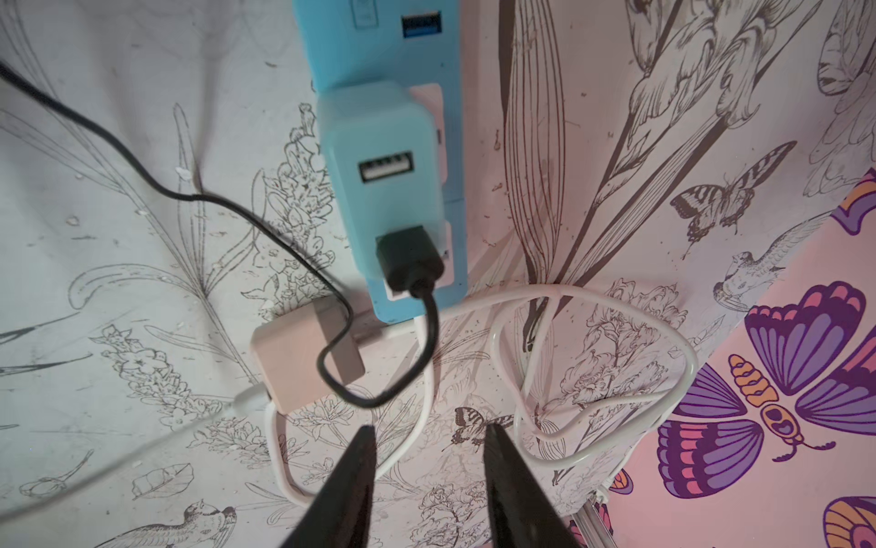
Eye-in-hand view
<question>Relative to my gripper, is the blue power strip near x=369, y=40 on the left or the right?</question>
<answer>left</answer>
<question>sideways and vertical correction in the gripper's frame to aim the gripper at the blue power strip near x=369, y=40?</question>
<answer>left 0.8 inches, up 4.1 inches</answer>
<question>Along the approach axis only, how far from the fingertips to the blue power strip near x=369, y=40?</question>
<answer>1.9 inches</answer>
